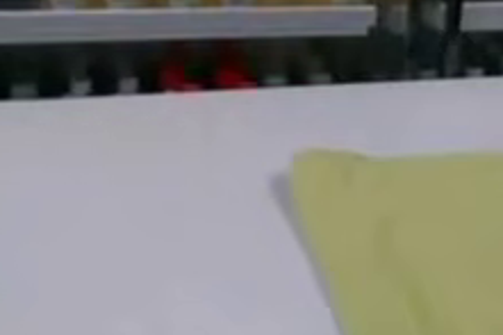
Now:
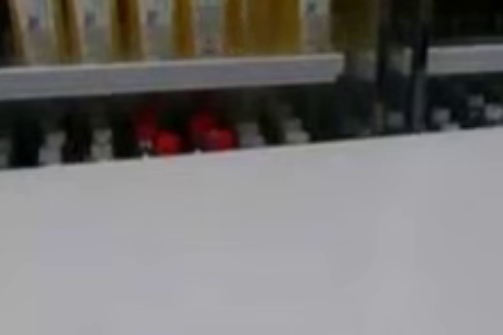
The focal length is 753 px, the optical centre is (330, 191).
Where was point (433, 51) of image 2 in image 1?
[468, 6]
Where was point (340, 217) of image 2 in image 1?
[357, 156]
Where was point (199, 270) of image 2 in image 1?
[204, 202]
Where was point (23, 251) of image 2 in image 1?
[24, 178]
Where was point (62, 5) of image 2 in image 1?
out of view
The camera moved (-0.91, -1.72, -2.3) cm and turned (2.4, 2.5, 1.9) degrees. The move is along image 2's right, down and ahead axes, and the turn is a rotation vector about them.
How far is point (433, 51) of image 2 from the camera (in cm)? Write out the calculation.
In image 1: (468, 6)
Lens distortion: small
Corrected for the turn = (468, 6) rotated by (-2.4, -2.5, -1.9) degrees = (428, 36)
Parallax in y = 36 - 51 = -15 px
Pixels from centre = 36 - 191 = -155 px
Depth = (focal length * move down - pixels from centre * move ahead) / parallax = (753 * (-1.72) - (-155) * (-2.3)) / (-15) = (-1295.16 - 356.5) / (-15) = -1651.66 / (-15) = 110.1 cm
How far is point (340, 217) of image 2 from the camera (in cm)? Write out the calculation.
In image 1: (357, 156)
Lens distortion: small
Corrected for the turn = (357, 156) rotated by (-2.4, -2.5, -1.9) degrees = (323, 187)
Parallax in y = 187 - 217 = -30 px
Pixels from centre = 187 - 191 = -4 px
Depth = (focal length * move down - pixels from centre * move ahead) / parallax = (753 * (-1.72) - (-4) * (-2.3)) / (-30) = (-1295.16 - 9.2) / (-30) = -1304.36 / (-30) = 43.5 cm
